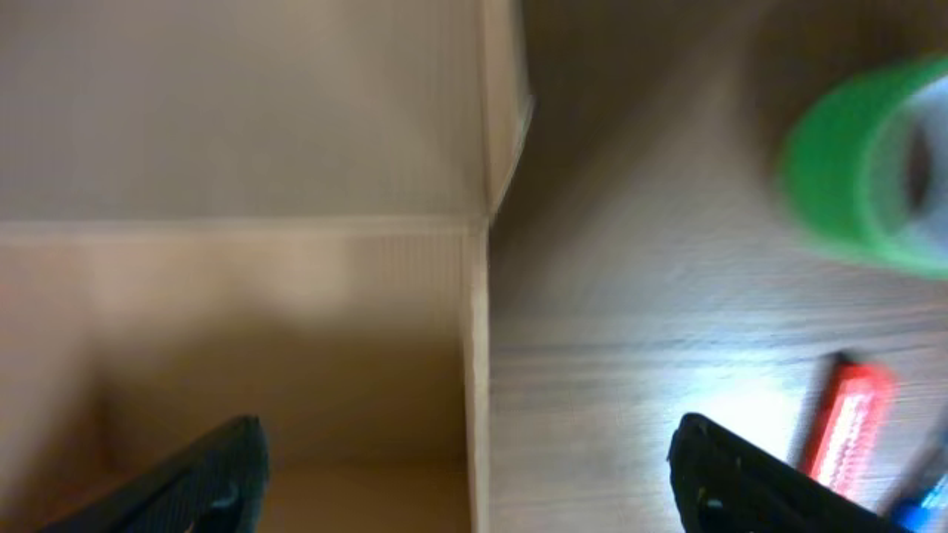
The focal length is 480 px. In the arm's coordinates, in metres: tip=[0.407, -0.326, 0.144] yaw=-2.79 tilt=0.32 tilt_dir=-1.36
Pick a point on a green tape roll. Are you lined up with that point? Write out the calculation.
Green tape roll: pixel (880, 117)
Spot straight below the gripper: (461, 290)
Gap right in the picture ≈ 0.165 m
Gap up in the picture ≈ 0.080 m
Picture right, in the arm's axes = (cos(yaw), sin(yaw)) = (cos(-2.79), sin(-2.79)) = (-0.939, -0.344)
Picture up, in the arm's axes = (-sin(yaw), cos(yaw)) = (0.344, -0.939)
Move = gap right × picture right + gap up × picture up = 0.165 × (-0.939, -0.344) + 0.080 × (0.344, -0.939) = (-0.127, -0.132) m
Goal = tip + move = (0.407, -0.326) + (-0.127, -0.132) = (0.280, -0.458) m
Distance to move = √((-0.127)² + (-0.132)²) = 0.183 m
Lined up (within 0.02 m)? 0.183 ≥ 0.02, so no
